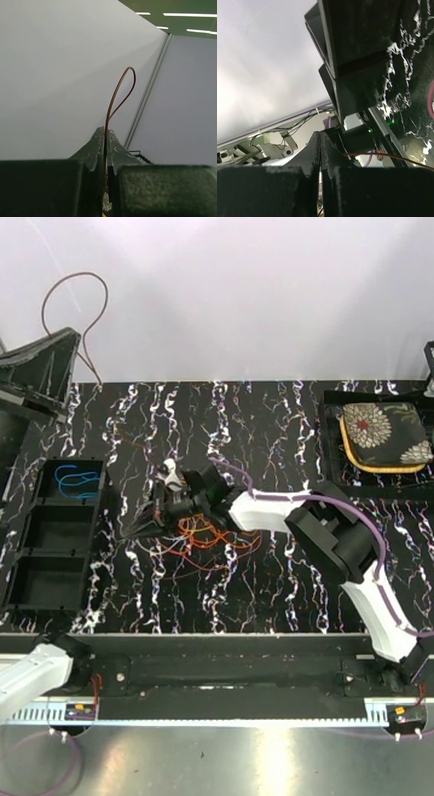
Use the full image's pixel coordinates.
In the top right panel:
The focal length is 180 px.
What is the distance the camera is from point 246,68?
0.526m

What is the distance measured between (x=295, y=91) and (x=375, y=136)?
0.383 m

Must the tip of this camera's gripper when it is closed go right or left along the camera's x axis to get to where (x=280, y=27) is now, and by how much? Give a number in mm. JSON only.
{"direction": "left", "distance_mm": 113}

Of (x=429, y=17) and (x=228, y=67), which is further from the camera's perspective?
(x=228, y=67)

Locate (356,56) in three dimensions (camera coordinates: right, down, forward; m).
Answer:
(0.035, -0.059, 0.201)

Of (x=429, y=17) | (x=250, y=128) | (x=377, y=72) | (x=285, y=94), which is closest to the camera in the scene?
(x=429, y=17)

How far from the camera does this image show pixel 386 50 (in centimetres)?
22.8

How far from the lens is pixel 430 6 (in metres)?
0.138

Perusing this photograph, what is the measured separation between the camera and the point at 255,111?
2.253 ft

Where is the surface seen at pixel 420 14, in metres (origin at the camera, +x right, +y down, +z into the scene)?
(0.080, -0.079, 0.150)

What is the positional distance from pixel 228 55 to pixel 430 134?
19.86 inches

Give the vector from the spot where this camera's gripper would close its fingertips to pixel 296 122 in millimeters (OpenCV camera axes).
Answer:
(-128, 41, 650)

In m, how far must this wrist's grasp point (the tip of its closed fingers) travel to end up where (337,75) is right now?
0.085

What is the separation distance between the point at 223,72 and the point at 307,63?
0.837 ft

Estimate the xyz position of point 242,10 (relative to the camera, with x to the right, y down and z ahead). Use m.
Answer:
(-0.192, -0.226, 0.404)

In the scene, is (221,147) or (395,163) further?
(221,147)

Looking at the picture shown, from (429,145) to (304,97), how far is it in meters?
0.550

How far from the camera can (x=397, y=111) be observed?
26.3 cm

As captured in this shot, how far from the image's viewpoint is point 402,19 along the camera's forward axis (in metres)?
0.174

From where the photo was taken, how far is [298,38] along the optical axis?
501mm

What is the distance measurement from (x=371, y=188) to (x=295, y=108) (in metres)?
0.731

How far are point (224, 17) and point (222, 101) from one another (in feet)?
0.975

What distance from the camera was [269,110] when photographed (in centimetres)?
70.9

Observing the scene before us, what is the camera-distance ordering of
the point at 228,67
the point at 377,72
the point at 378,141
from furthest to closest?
the point at 228,67 → the point at 378,141 → the point at 377,72

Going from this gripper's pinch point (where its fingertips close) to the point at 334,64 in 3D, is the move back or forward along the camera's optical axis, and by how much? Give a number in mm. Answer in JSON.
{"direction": "forward", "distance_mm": 43}

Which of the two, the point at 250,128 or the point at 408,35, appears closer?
the point at 408,35

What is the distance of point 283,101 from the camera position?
0.690 meters
